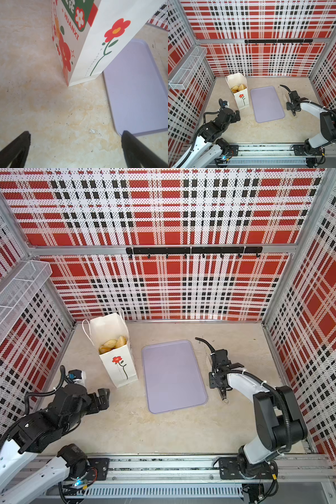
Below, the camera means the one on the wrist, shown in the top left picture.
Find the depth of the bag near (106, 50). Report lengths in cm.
Estimated at 19.1 centimetres.
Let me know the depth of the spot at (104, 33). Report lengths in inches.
5.5 inches or so.
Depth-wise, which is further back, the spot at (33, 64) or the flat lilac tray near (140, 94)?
The flat lilac tray near (140, 94) is further.
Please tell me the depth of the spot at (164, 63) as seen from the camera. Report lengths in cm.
Roughly 48.8 centimetres from the viewpoint.
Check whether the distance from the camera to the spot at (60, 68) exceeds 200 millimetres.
yes
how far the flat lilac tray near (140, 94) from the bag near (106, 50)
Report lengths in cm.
Best guess: 26.9 centimetres.
